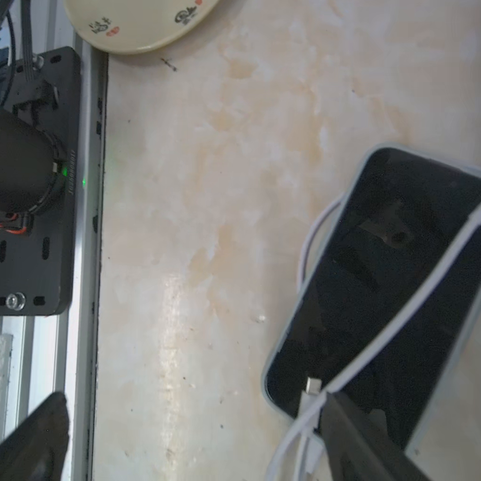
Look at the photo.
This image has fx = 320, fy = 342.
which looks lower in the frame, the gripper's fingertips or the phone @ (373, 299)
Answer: the gripper's fingertips
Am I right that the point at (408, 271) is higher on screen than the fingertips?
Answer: yes
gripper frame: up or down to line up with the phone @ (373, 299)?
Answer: down
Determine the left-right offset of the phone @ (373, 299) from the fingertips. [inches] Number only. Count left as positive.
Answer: -3.6
